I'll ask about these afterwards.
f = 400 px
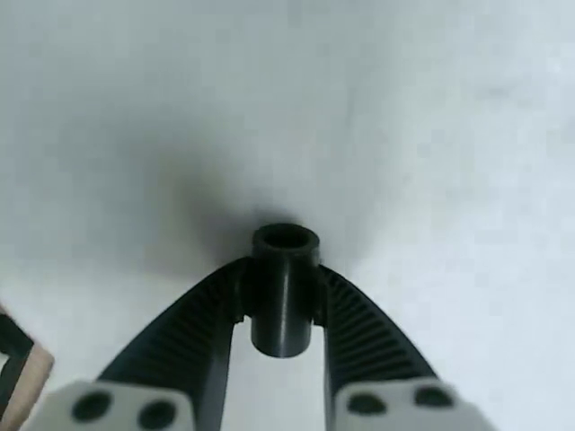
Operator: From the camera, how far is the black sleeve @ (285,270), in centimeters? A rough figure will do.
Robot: 12
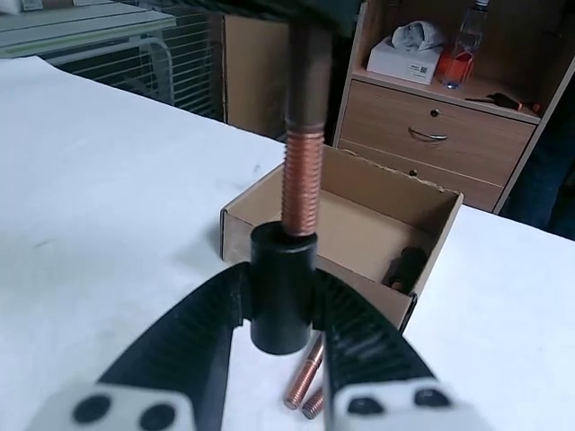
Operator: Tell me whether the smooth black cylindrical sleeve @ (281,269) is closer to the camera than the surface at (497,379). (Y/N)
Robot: Y
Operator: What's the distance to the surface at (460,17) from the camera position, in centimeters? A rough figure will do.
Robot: 119
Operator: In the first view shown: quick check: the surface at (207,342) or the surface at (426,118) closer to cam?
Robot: surface at (207,342)
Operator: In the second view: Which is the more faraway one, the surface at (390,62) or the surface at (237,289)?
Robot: surface at (390,62)
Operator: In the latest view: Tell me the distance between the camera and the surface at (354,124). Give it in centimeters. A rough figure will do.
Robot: 121
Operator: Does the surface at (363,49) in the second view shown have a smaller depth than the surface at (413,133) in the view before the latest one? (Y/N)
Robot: N
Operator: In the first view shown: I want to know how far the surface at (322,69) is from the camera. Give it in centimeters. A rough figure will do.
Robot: 12
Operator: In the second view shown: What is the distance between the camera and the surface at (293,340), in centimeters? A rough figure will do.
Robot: 13
